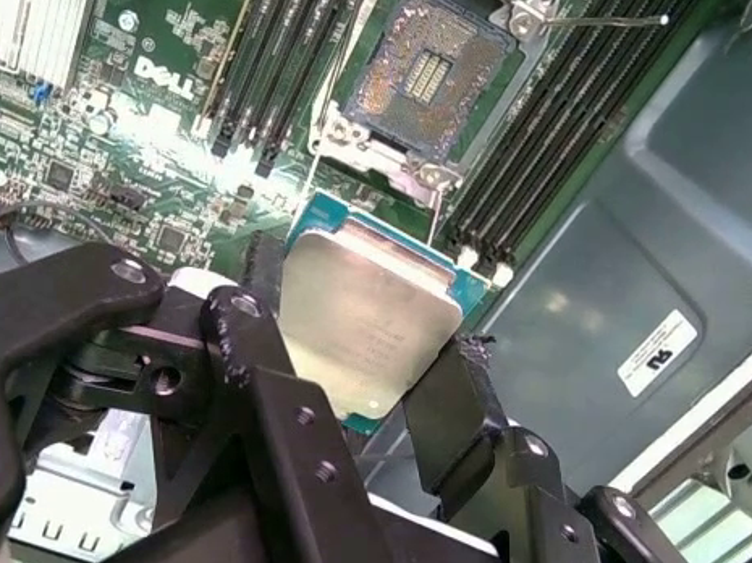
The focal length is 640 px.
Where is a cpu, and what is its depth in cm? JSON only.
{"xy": [364, 332], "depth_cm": 15.3}
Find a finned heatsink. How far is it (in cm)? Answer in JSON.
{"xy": [25, 25], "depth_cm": 25.5}
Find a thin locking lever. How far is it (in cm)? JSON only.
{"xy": [607, 21], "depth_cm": 25.2}
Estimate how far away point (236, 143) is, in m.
0.280
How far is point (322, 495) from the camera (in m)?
0.074
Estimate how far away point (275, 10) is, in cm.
25.6
